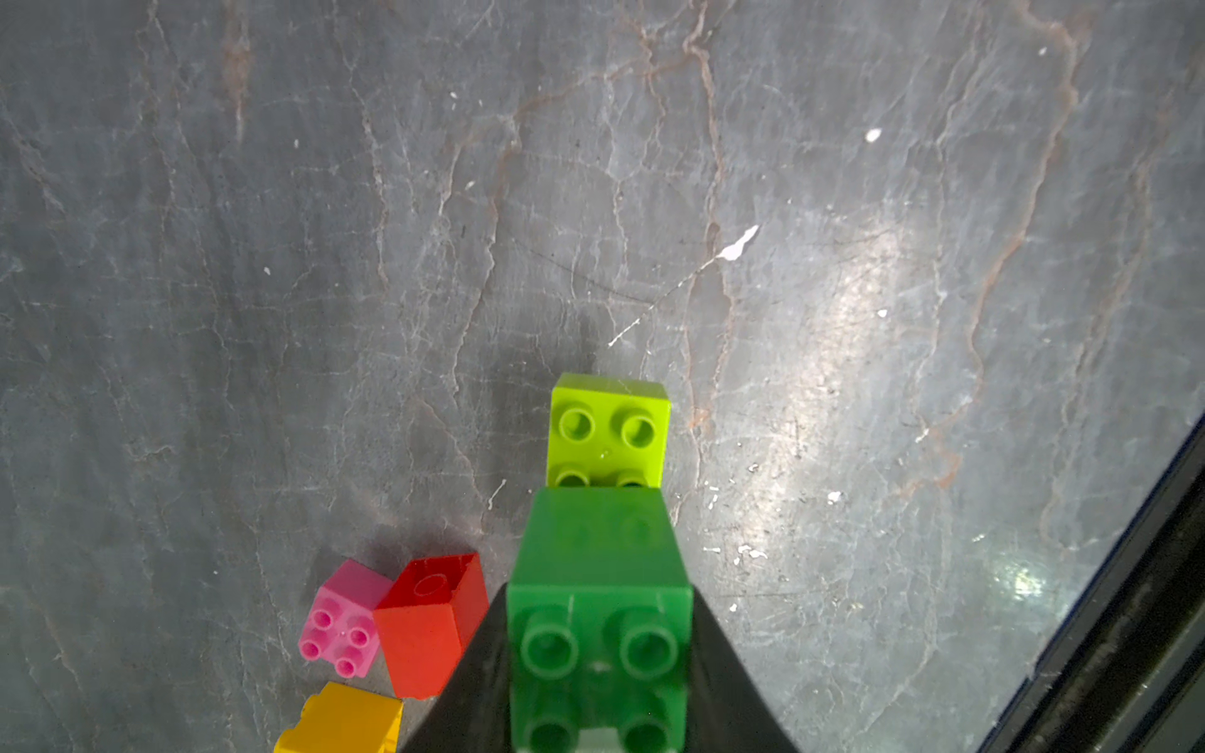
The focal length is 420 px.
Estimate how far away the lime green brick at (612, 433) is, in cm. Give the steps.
Actual span ≈ 3.1 cm
Edges: (550, 430), (667, 437)
Span in pixels = √((667 − 550)² + (437 − 430)²) = 117 px
Depth = focal length × actual span ÷ span in pixels = 420 × 3.1 ÷ 117 = 11.1 cm
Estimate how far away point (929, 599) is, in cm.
18.1
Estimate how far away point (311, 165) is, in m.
0.158
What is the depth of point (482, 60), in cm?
14.8
